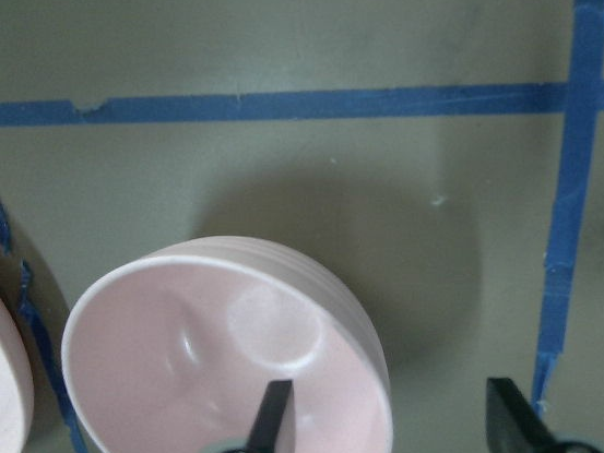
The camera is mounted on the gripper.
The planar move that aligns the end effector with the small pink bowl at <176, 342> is 3 inches to the left and 0 inches up.
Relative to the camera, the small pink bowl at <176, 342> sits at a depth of 9 inches.
